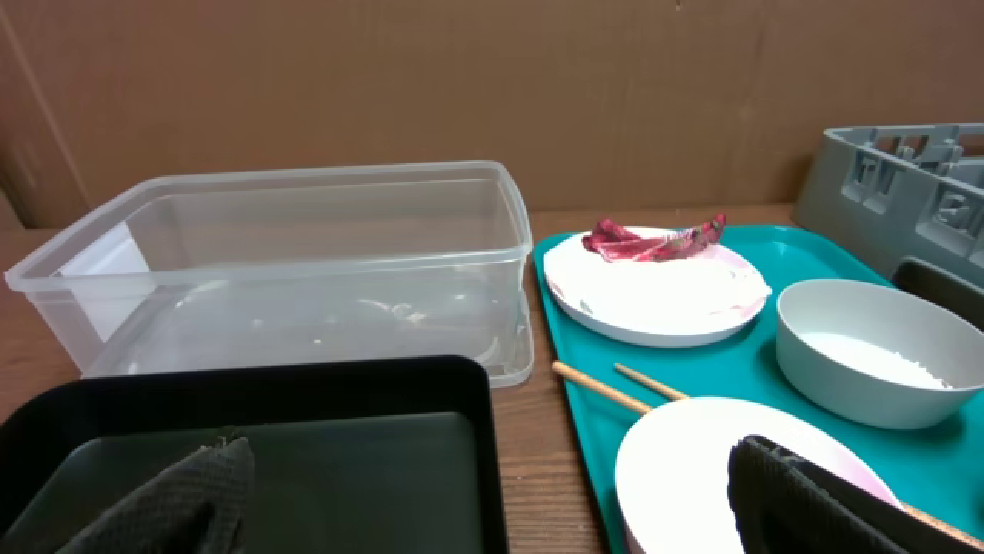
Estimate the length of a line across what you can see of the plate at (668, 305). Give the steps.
Real size ≈ 17.3 cm
Edges: (548, 283), (763, 303)
Size in pixels = √((763 − 548)² + (303 − 283)²) = 216 px
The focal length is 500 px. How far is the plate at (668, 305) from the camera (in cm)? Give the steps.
Distance = focal length × real size ÷ size in pixels = 500 × 17.3 ÷ 216 = 40.0 cm
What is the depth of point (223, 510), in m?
0.085
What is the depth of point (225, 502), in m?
0.086
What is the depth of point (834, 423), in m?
0.309
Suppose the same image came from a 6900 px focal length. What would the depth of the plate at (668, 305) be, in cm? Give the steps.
Distance = focal length × real size ÷ size in pixels = 6900 × 17.3 ÷ 216 = 552.6 cm
